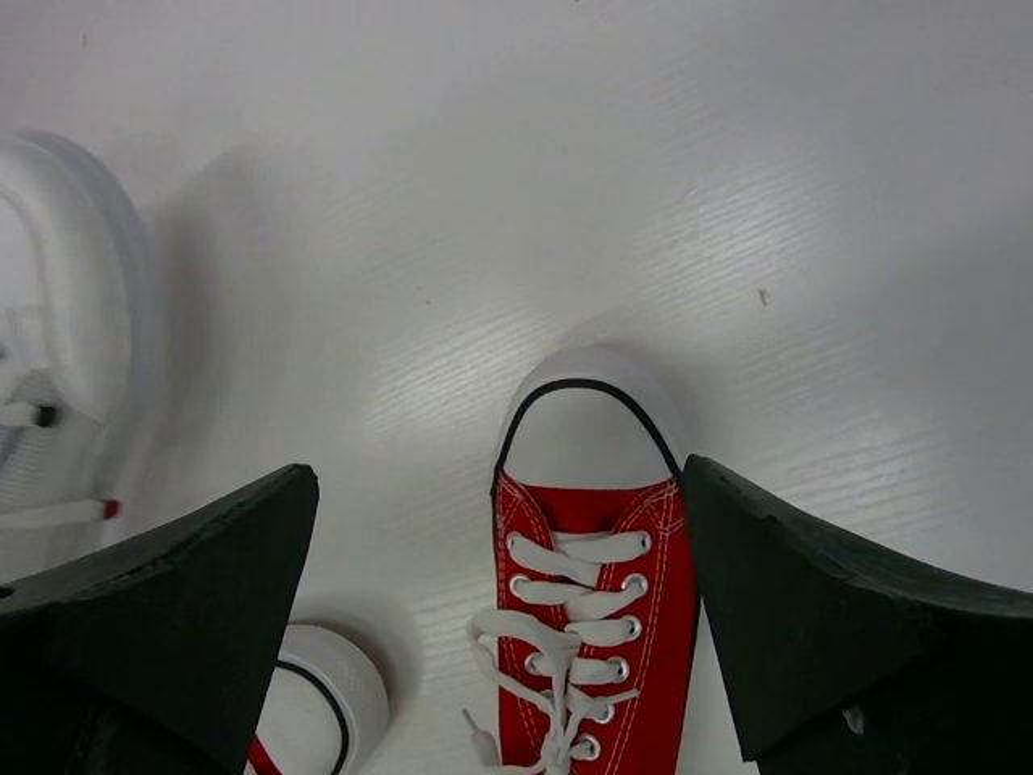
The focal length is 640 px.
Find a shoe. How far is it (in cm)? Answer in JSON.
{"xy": [81, 302], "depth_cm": 23.8}
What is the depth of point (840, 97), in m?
0.247
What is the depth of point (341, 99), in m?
0.297
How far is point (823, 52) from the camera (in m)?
0.247
